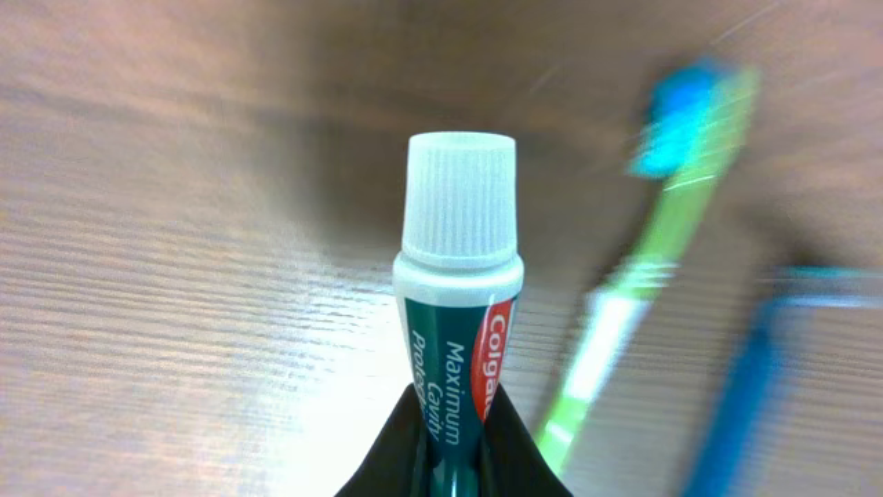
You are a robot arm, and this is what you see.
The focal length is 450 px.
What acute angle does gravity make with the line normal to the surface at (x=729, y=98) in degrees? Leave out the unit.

3

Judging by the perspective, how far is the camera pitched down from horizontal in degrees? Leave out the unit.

77

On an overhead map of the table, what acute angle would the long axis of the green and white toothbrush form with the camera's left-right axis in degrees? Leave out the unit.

75

